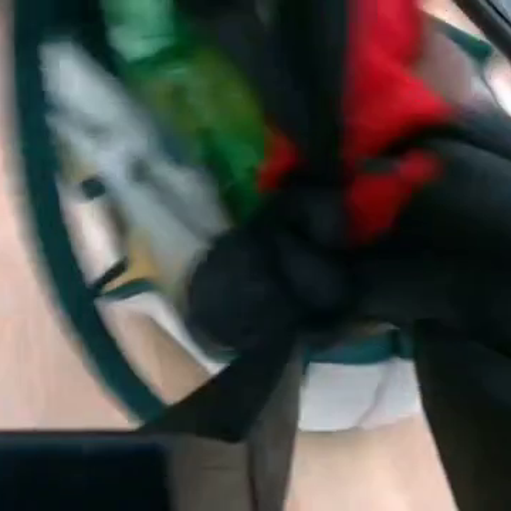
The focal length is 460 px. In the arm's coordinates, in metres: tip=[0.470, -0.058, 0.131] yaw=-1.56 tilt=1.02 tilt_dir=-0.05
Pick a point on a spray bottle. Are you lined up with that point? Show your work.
Spray bottle: pixel (189, 85)
Where the gripper would land if it went straight down: (307, 467)
Error right in the image ≈ -0.049 m
Error up in the image ≈ 0.071 m
Image right, in the arm's axes = (cos(yaw), sin(yaw)) = (cos(-1.56), sin(-1.56)) = (0.011, -1.000)
Image up, in the arm's axes = (-sin(yaw), cos(yaw)) = (1.000, 0.011)
Move = error right × image right + error up × image up = -0.049 × (0.011, -1.000) + 0.071 × (1.000, 0.011) = (0.070, 0.050) m
Target = tip + move = (0.470, -0.058) + (0.070, 0.050) = (0.540, -0.008) m
Length of the move = √(0.070² + 0.050²) = 0.086 m
Lined up (within 0.02 m)? 0.086 ≥ 0.02, so no
